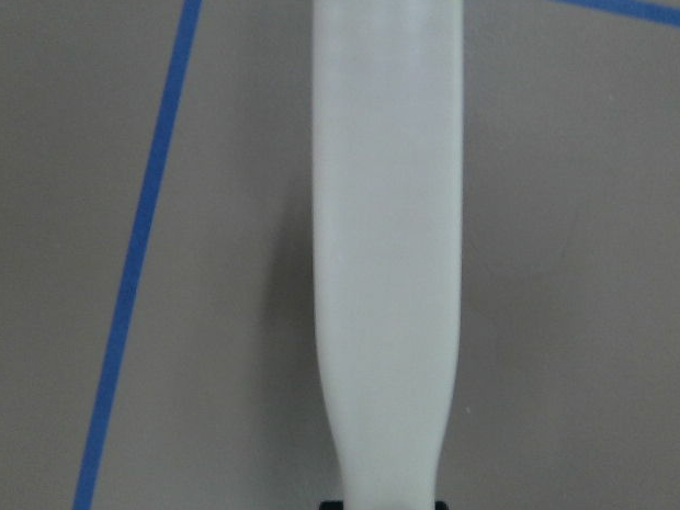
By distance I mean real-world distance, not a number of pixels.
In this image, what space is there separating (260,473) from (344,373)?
0.180 m

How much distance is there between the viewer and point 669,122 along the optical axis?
279 mm

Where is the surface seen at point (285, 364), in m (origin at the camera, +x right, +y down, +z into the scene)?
(-0.030, 0.061, 0.281)

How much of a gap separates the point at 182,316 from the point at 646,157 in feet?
0.890

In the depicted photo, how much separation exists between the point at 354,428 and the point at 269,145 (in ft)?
0.620

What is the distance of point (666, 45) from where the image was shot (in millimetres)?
280

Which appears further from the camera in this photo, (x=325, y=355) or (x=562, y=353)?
(x=562, y=353)

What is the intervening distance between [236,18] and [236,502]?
0.884 ft

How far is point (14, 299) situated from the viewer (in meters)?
0.283

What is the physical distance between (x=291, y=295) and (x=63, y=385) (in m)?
0.137

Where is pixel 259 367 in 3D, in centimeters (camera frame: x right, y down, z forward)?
(-4.5, 6.3, 28.1)

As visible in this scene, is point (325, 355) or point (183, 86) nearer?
point (325, 355)

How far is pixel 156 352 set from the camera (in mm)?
282

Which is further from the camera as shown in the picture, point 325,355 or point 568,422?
point 568,422

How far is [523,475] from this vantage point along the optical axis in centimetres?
27.7

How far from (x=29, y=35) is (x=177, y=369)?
0.676 feet

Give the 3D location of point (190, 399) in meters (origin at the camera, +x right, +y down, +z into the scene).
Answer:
(-0.083, 0.080, 0.282)

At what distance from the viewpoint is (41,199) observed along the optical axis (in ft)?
0.933

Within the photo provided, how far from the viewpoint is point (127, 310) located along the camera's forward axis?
0.282 m

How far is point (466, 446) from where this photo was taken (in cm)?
27.7

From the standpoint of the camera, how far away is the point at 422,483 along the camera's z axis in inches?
5.21
